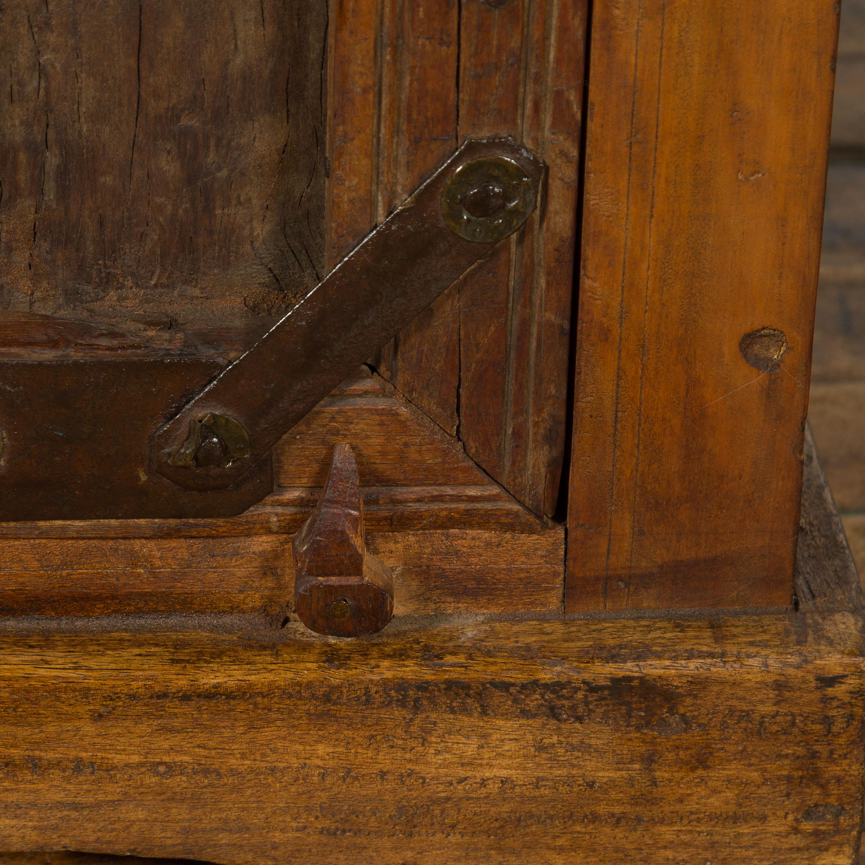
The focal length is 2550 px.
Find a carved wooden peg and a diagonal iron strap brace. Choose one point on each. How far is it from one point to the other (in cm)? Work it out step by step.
Carved wooden peg: at (340, 562), depth ≈ 92.5 cm
Diagonal iron strap brace: at (349, 315), depth ≈ 91.3 cm
Gap in the image plane ≈ 8.8 cm
Depth gap = 92.5 - 91.3 = 1.2 cm
Straight-line distance = √(gap in the image plane² + depth gap²) = √(8.8² + 1.2²) = 8.9 cm
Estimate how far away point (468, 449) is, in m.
0.947
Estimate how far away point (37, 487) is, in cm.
93.8
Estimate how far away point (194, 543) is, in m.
0.958
